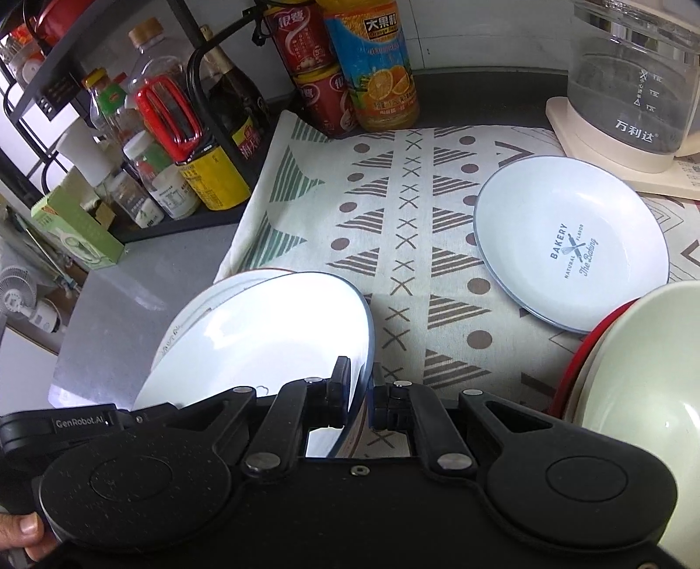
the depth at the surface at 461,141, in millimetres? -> I'd estimate 320 millimetres.
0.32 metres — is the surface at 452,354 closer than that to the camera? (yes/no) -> Yes.
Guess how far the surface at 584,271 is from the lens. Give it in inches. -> 8.5 inches, roughly.
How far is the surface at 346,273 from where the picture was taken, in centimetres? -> 27.2 centimetres or so.
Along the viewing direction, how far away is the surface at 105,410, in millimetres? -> Roughly 129 millimetres from the viewpoint.
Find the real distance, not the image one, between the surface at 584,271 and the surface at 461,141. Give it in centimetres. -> The distance is about 19.4 centimetres.
